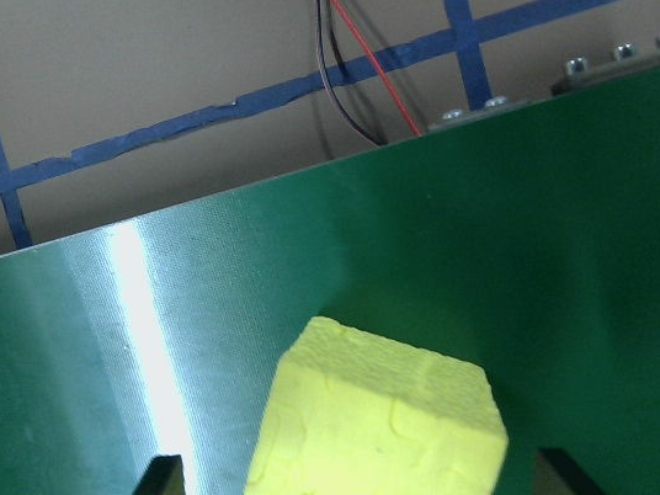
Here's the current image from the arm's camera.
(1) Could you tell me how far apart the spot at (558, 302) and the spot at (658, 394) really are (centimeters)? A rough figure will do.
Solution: Roughly 4 cm.
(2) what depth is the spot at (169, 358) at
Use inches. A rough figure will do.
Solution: It's 8 in away.
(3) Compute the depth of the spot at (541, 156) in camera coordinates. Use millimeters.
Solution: About 181 mm.
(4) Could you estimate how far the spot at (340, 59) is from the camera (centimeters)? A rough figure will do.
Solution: Close to 26 cm.
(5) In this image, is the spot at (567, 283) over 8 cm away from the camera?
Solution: yep
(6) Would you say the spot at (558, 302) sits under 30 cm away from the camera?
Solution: yep
